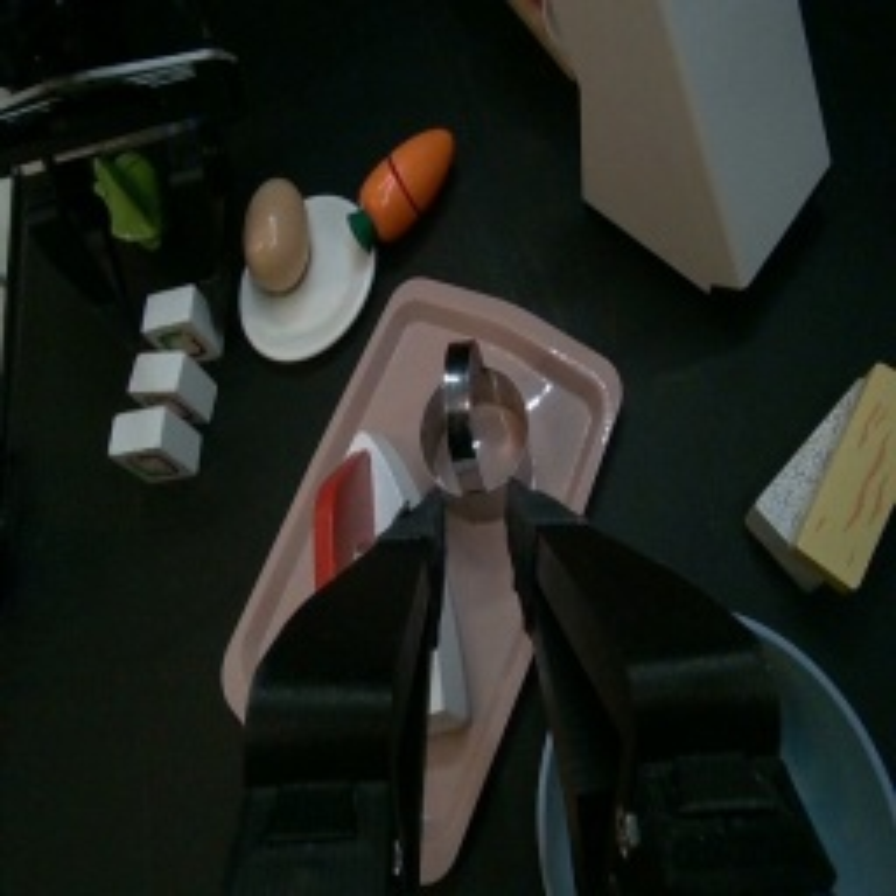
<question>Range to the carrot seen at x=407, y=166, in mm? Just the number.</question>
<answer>389</answer>
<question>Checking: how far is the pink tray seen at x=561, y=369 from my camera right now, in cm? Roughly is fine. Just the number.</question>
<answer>32</answer>
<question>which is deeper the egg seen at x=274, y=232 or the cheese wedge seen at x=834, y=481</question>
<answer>egg</answer>
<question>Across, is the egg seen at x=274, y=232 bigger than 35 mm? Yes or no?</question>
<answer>Yes</answer>
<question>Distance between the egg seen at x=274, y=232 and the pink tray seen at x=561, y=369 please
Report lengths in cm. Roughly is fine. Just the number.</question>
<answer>22</answer>
